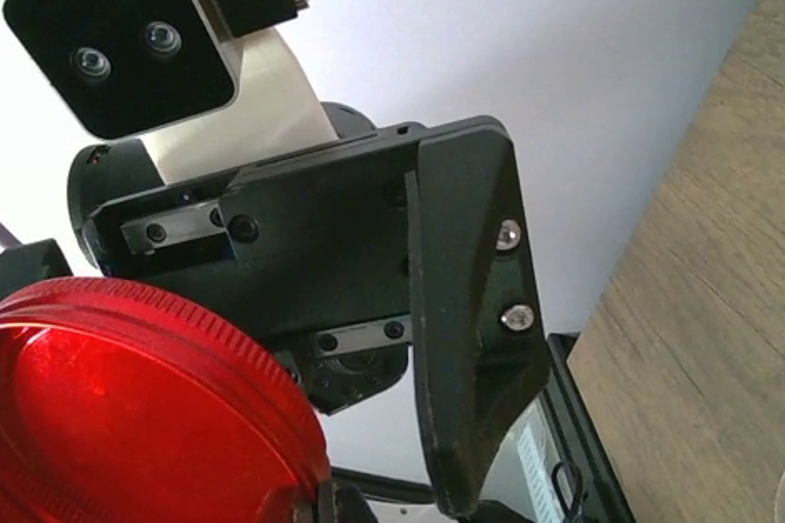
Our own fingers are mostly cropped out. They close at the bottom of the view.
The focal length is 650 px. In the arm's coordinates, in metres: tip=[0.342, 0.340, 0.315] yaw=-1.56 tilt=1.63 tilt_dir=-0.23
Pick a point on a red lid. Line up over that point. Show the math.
Red lid: pixel (104, 423)
Going straight down, the gripper lands: right of the picture
Gap right in the picture ≈ -0.003 m
Gap up in the picture ≈ 0.019 m
Picture right, in the arm's axes = (cos(yaw), sin(yaw)) = (cos(-1.56), sin(-1.56)) = (0.011, -1.000)
Picture up, in the arm's axes = (-sin(yaw), cos(yaw)) = (1.000, 0.011)
Move = gap right · picture right + gap up · picture up = -0.003 · (0.011, -1.000) + 0.019 · (1.000, 0.011) = (0.019, 0.003) m
Target = tip + move = (0.342, 0.340) + (0.019, 0.003) = (0.361, 0.343) m
Distance to move = √(0.019² + 0.003²) = 0.019 m
Lined up before the move (within 0.02 m)? 0.019 < 0.02, so yes
